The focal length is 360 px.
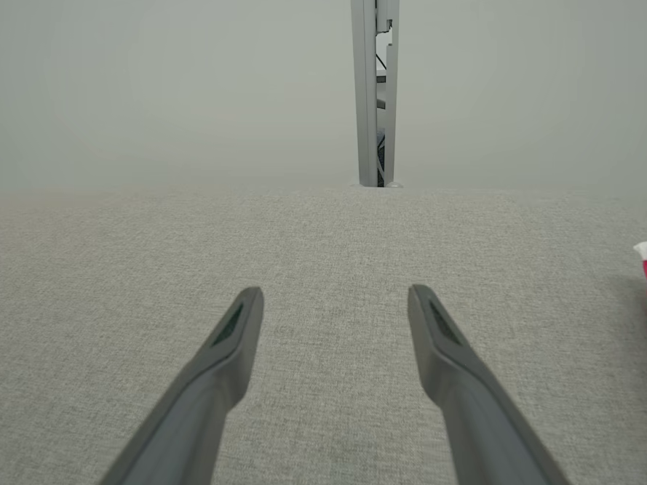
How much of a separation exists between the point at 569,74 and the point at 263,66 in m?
0.47

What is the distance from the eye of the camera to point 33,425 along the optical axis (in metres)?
0.17

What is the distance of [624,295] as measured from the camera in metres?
0.22

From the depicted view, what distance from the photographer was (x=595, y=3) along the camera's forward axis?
47.6 centimetres

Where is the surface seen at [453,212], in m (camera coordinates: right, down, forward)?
(0.119, -0.027, 0.328)

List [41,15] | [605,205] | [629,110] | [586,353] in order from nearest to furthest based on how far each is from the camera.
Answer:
[586,353] < [605,205] < [629,110] < [41,15]

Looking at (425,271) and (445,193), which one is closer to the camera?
(425,271)

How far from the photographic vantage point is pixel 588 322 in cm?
19.9

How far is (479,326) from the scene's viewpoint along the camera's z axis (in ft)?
0.66

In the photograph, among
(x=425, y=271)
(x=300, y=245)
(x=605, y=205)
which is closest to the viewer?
(x=425, y=271)

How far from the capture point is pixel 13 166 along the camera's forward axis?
0.81 m

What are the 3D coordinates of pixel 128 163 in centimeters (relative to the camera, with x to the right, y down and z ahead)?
(-40.1, -16.1, 75.1)

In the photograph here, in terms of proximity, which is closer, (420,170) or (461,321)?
(461,321)

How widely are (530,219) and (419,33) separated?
380 mm

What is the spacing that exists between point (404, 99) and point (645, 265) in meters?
0.48

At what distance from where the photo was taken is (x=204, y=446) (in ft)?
0.21

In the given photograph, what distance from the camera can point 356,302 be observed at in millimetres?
226

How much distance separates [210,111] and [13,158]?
0.50 metres

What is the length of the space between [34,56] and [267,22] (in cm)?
44.8

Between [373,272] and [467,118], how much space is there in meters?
0.46

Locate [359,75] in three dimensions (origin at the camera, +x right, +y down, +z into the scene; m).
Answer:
(0.057, -0.269, 0.592)

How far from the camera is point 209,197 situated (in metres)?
0.41

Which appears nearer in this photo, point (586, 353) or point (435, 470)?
point (435, 470)
